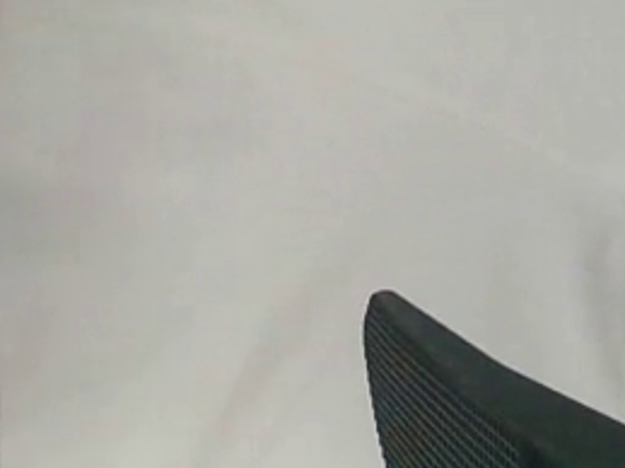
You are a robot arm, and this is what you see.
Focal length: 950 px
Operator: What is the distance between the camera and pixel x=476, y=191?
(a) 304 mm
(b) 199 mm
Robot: a
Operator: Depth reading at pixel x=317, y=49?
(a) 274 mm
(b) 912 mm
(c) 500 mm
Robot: a
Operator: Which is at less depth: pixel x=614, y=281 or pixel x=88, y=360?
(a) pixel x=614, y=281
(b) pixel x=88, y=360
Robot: b
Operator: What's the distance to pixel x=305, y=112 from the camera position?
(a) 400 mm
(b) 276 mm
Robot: b
